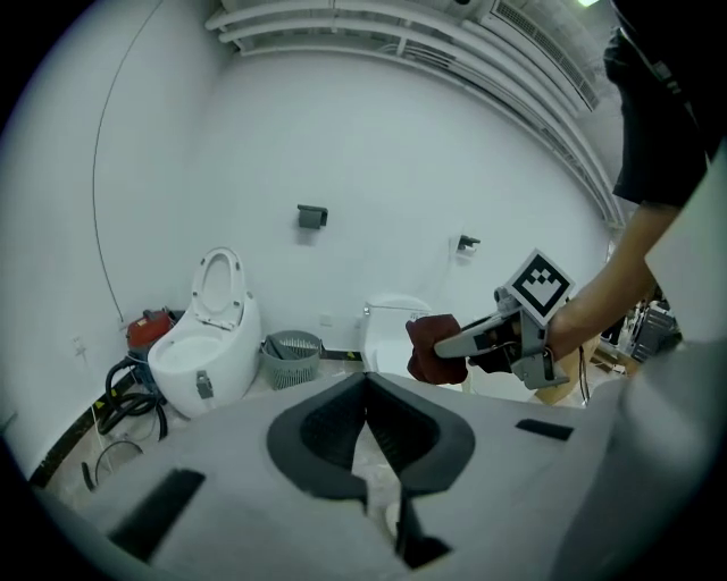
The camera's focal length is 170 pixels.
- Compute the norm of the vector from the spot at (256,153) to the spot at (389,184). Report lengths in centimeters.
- 95.8 cm or so.
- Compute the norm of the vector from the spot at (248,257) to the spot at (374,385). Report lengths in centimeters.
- 130.3 cm or so.
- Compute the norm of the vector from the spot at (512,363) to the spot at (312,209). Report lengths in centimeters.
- 109.9 cm or so.
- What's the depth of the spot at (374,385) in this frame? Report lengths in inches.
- Roughly 3.5 in.
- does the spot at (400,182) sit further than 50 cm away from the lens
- Yes
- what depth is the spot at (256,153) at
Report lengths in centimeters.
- Approximately 88.6 cm.
